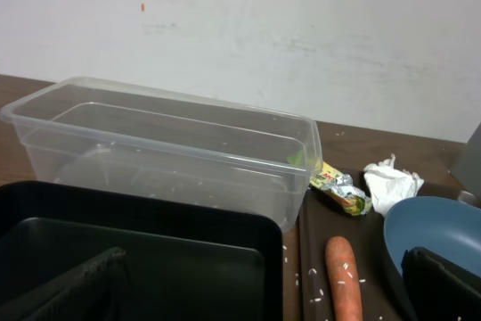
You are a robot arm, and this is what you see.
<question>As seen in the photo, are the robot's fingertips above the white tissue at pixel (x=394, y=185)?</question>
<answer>no</answer>
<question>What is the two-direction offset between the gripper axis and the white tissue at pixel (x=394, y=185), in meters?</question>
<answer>0.177 meters to the right and 0.138 meters down</answer>
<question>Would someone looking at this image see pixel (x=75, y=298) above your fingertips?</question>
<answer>no</answer>
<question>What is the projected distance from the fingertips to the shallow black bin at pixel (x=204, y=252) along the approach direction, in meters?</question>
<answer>0.148 meters</answer>
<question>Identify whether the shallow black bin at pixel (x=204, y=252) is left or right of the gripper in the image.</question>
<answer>left</answer>
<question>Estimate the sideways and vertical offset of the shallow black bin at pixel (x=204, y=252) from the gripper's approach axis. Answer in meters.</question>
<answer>0.064 meters to the left and 0.137 meters down</answer>
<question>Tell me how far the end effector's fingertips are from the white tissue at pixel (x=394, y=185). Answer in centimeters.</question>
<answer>35.8 centimeters</answer>
